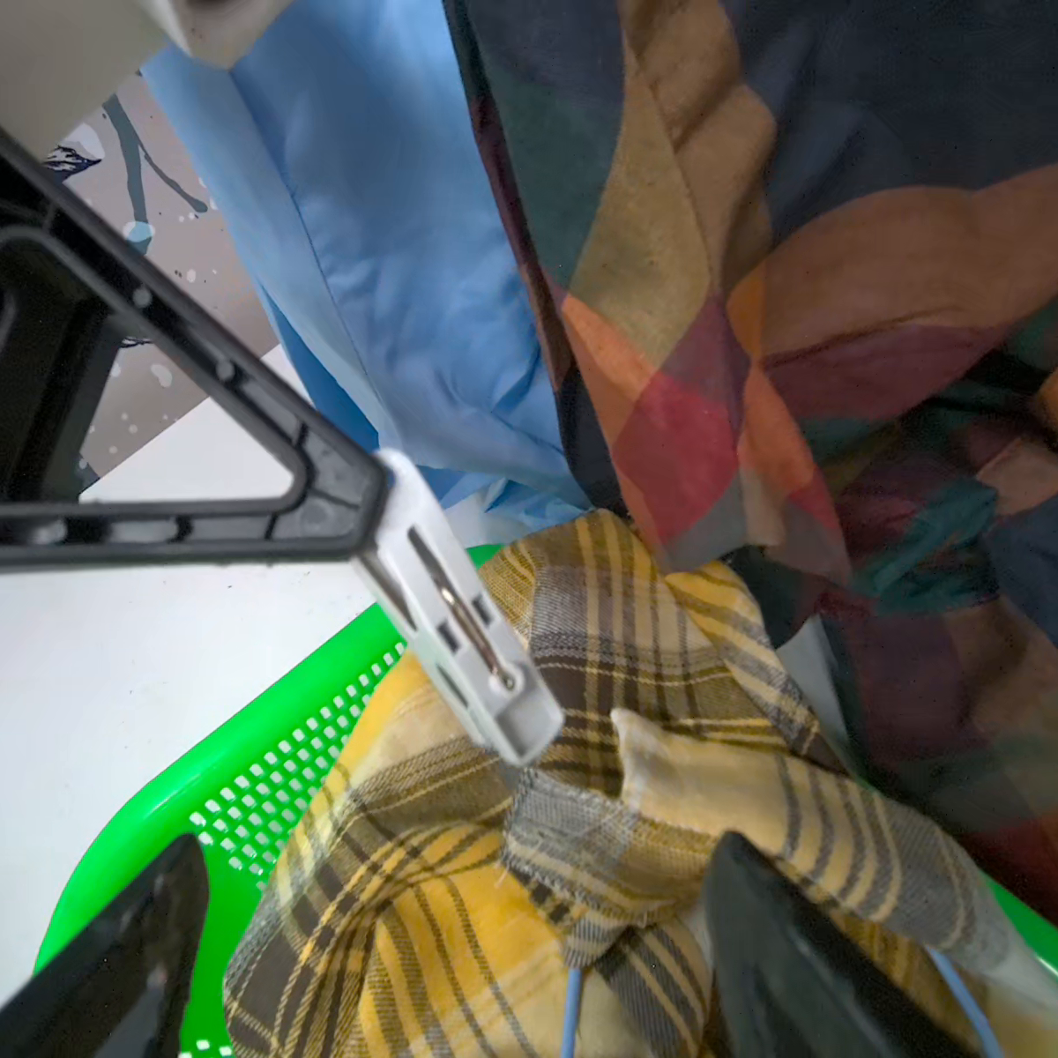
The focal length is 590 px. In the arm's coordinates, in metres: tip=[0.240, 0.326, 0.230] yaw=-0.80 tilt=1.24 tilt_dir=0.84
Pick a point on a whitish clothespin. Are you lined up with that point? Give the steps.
Whitish clothespin: pixel (455, 622)
Going straight down, the gripper lands at: (523, 995)
Gap right in the picture ≈ 0.003 m
Gap up in the picture ≈ 0.029 m
Picture right, in the arm's axes = (cos(yaw), sin(yaw)) = (cos(-0.80), sin(-0.80)) = (0.697, -0.717)
Picture up, in the arm's axes = (-sin(yaw), cos(yaw)) = (0.717, 0.697)
Move = gap right · picture right + gap up · picture up = 0.003 · (0.697, -0.717) + 0.029 · (0.717, 0.697) = (0.023, 0.018) m
Goal = tip + move = (0.240, 0.326) + (0.023, 0.018) = (0.263, 0.344) m
Distance to move = √(0.023² + 0.018²) = 0.029 m
Lined up (within 0.02 m)? 0.029 ≥ 0.02, so no
